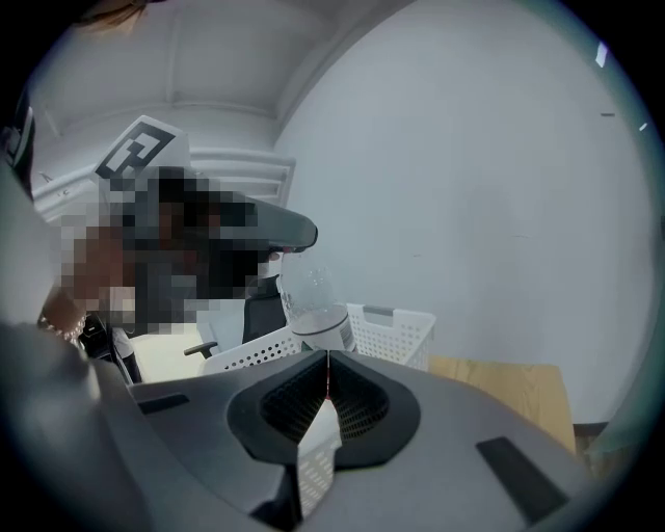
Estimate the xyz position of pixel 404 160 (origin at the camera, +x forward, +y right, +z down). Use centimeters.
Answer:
(59.7, 33.3, -50.8)

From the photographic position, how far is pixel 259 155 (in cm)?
98.3

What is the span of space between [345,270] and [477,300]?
750 millimetres

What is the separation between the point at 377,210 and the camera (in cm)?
76.9

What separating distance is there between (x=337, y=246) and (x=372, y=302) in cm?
43.3

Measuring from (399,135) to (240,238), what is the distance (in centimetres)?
86.5

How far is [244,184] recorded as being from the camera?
1.253m

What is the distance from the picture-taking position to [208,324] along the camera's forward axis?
110.3cm

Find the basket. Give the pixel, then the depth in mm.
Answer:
[391,333], 302 mm

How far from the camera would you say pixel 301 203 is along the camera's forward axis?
1.244m

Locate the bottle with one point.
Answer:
[311, 301]

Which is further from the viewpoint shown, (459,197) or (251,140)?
(251,140)

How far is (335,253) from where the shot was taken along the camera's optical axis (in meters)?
1.078

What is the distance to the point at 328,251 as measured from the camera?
1.123 meters

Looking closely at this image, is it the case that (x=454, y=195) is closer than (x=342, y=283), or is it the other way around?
(x=454, y=195)

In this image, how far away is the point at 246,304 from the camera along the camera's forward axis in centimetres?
117.0

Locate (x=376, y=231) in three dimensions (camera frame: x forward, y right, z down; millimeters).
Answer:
(805, 236, -213)

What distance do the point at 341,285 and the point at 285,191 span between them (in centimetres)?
103.6

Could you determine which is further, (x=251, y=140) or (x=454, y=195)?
(x=251, y=140)
